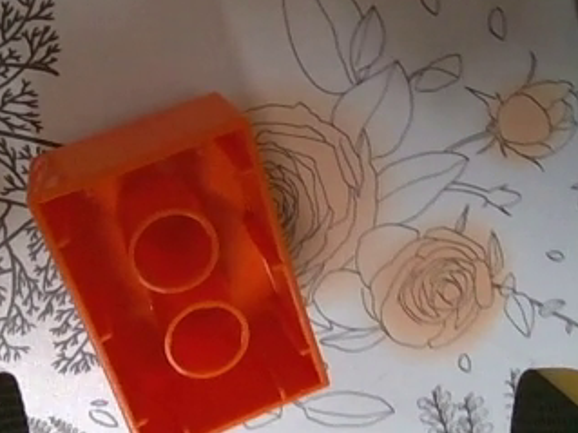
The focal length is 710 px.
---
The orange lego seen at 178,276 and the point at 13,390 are 0.03m apart.
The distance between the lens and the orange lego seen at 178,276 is 0.10m.
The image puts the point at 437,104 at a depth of 0.13m.
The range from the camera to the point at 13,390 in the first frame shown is 0.09m.
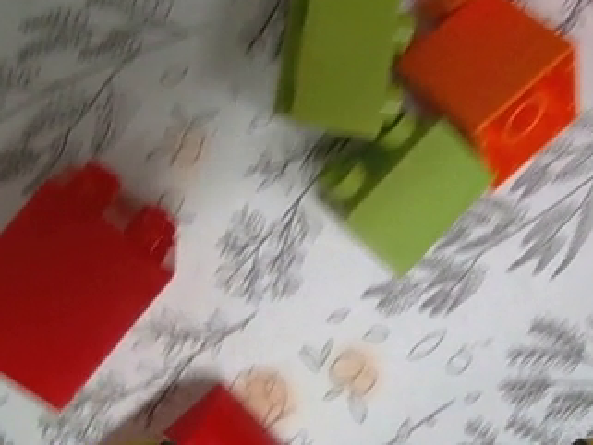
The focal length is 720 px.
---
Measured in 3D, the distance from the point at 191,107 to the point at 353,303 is 0.07m.
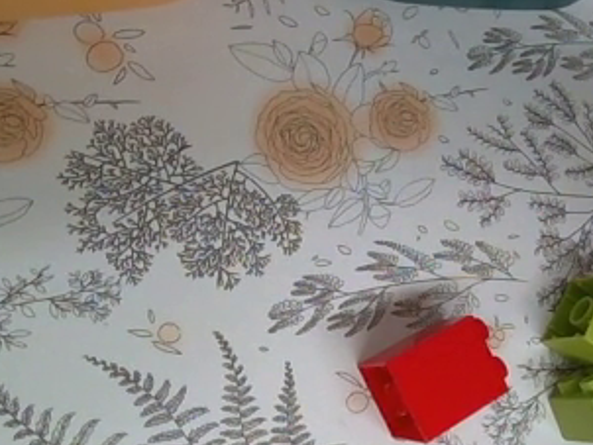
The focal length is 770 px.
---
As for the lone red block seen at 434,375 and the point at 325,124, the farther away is the point at 325,124.
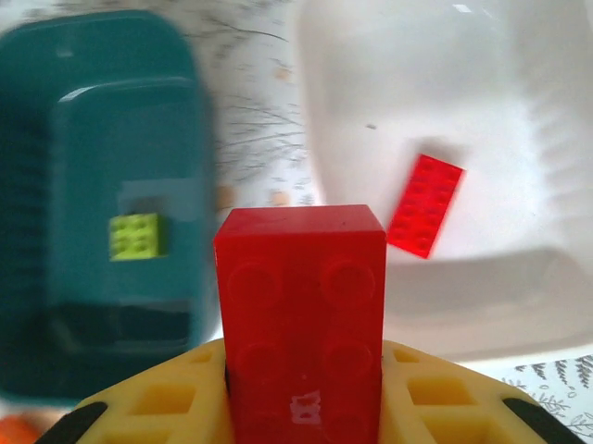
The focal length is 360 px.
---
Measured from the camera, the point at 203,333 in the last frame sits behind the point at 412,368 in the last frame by 0.14m.
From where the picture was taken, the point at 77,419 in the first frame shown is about 0.13m away.
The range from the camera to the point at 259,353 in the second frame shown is 0.19m.
